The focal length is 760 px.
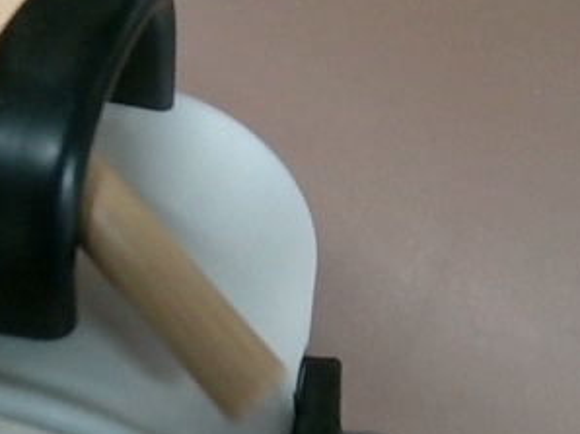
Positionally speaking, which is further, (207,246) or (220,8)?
(220,8)

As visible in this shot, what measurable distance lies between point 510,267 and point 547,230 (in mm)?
38

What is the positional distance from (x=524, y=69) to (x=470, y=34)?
4.8cm

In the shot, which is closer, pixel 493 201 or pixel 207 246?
pixel 207 246

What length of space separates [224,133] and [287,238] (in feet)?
0.091

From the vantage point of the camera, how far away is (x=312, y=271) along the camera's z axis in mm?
170

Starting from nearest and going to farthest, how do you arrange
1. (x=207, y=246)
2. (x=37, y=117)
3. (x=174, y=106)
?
(x=37, y=117)
(x=207, y=246)
(x=174, y=106)

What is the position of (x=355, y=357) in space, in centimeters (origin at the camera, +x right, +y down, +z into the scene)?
(4.1, 8.5, 47.2)

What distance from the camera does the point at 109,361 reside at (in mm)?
111

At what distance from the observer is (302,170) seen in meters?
0.450

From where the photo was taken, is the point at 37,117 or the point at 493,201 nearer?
the point at 37,117

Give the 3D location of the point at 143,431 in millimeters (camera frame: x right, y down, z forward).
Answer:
(-20, 29, 107)

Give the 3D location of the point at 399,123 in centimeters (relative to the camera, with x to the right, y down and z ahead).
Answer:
(6.9, -5.9, 46.7)

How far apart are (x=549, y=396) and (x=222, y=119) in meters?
0.427

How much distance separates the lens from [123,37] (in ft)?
0.351

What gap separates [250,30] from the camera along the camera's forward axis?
431 millimetres

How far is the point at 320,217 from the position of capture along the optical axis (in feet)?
1.499

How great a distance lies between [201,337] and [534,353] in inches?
18.07

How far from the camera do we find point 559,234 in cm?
51.3

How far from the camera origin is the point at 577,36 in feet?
1.649

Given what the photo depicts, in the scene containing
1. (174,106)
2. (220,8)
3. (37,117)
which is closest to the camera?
(37,117)

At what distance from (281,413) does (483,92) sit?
39.4cm

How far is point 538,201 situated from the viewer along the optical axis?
1.657ft
